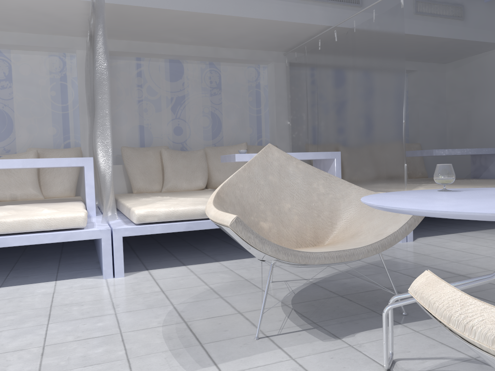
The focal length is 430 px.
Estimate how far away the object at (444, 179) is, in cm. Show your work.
Edges: (444, 163), (444, 191)
Real span ≈ 9.3 cm
Span in pixels = 191 - 163 = 28 px
Distance from the camera = focal length * real span / span in pixels = 430 * 9.3 / 28 = 142.8 cm
